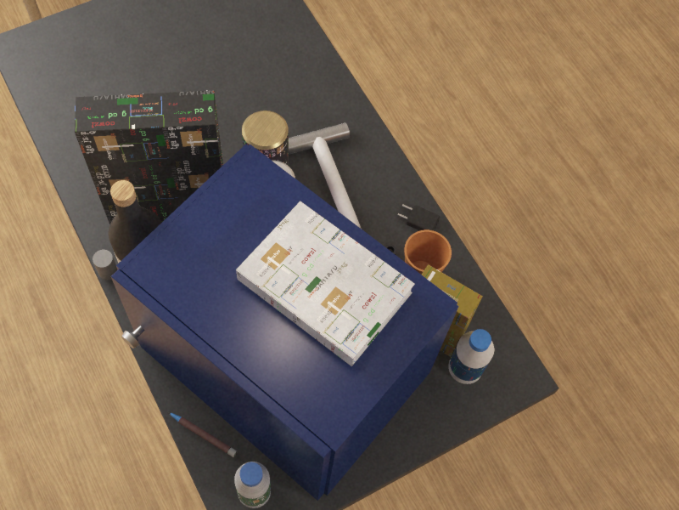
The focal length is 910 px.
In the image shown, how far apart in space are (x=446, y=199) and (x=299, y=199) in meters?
1.33

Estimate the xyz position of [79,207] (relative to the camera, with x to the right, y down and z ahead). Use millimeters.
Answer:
(-427, -77, 1499)

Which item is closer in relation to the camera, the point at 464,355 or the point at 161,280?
the point at 161,280

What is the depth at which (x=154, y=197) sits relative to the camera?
4.598 feet

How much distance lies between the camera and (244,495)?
4.041 ft

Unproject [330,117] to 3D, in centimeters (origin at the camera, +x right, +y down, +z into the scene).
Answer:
(-1.6, -24.0, 160.0)

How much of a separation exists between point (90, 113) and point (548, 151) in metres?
1.64

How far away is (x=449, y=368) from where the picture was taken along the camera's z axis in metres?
1.41

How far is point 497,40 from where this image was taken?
108.27 inches

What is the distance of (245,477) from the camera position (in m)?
1.21

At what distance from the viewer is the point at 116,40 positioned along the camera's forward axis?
1649mm

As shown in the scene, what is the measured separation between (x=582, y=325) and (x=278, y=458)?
1300mm

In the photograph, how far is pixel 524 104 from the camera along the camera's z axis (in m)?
2.65

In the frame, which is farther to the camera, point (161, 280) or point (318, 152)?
point (318, 152)

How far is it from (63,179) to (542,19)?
69.80 inches

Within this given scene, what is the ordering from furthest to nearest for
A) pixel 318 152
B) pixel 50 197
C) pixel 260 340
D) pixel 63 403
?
pixel 50 197 > pixel 63 403 > pixel 318 152 > pixel 260 340

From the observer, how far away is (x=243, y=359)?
1.12 metres
